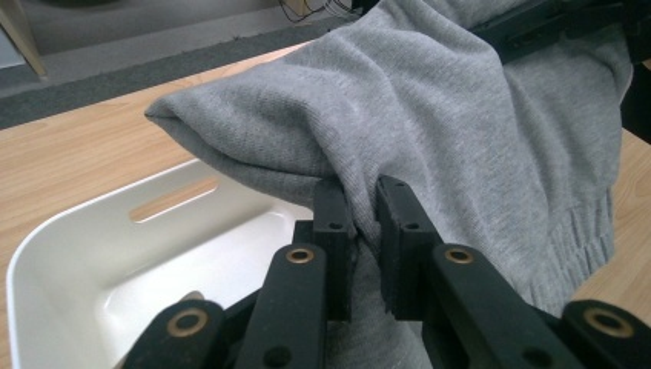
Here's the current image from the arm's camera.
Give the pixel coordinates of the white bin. <100, 246>
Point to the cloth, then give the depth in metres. <430, 123>, 0.14 metres
